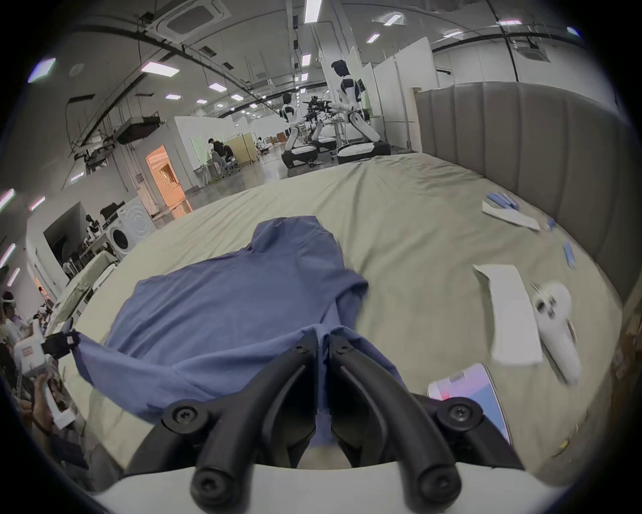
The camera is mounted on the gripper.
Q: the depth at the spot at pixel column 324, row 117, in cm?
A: The depth is 386.7 cm.
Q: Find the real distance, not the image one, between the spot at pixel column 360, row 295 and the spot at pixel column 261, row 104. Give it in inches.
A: Just about 337.1 in.
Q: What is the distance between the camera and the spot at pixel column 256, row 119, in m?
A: 6.062 m from the camera.
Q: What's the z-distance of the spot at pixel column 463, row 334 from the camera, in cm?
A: Close to 16.4 cm.
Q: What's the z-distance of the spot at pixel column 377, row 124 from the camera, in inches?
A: Its depth is about 139.0 in.
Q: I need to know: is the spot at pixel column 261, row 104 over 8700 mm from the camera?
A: no
